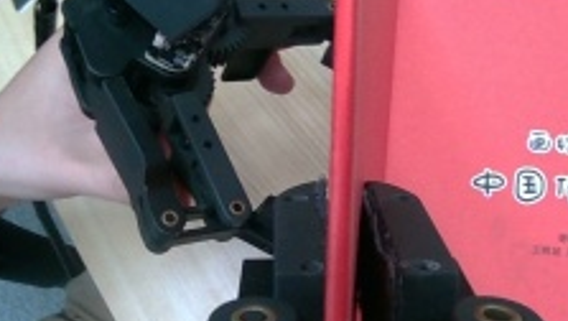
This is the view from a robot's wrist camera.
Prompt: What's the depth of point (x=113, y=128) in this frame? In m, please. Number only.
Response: 0.183

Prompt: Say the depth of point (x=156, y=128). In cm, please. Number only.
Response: 18.9

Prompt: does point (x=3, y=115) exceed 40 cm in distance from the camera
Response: No.

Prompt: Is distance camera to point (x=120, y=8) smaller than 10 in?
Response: Yes.

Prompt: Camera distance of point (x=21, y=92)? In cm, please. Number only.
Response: 23.1

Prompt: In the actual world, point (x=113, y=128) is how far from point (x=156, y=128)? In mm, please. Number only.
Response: 14

